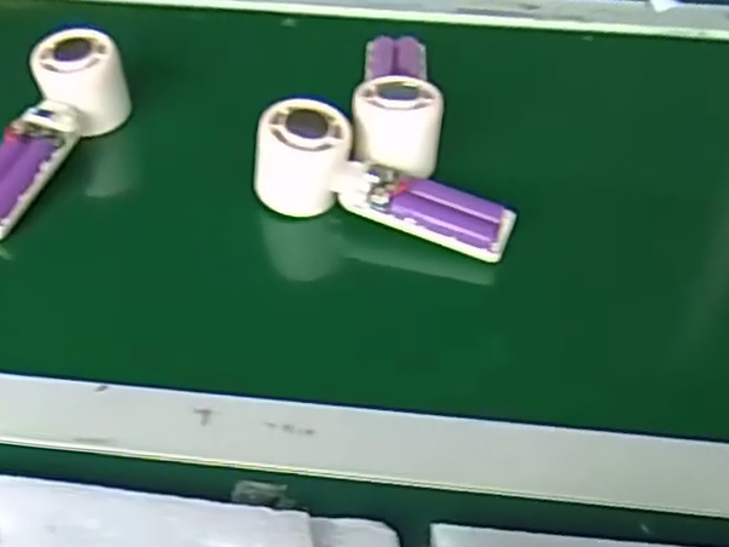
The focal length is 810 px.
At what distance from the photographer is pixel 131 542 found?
0.356 meters

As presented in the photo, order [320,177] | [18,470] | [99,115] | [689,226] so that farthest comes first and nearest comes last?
1. [689,226]
2. [99,115]
3. [320,177]
4. [18,470]

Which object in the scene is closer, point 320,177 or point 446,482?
point 446,482

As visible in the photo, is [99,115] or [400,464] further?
[99,115]

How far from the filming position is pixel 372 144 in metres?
0.521

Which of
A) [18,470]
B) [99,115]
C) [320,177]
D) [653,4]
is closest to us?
[18,470]

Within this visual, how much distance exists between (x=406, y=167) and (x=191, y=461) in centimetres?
23.2

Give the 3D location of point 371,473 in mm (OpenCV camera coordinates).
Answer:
(4, 99, 399)

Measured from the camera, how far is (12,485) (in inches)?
14.61

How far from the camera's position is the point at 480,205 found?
50.8cm

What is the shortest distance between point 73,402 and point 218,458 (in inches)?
3.31

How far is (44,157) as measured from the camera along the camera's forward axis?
521 millimetres

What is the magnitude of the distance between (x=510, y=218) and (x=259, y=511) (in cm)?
24.4

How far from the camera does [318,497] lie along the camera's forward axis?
1.269 ft

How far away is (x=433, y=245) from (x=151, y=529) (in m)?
0.240

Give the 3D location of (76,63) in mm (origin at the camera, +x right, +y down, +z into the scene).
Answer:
(-196, -143, 545)

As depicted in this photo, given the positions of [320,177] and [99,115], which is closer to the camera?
[320,177]

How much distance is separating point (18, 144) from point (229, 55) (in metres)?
0.211

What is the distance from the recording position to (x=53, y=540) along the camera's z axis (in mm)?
355

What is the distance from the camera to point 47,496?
36.9 centimetres

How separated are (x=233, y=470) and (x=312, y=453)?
4.0 cm

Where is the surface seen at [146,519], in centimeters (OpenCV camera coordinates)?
(-9.9, 11.2, 36.4)

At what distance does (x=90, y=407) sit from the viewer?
0.414 meters
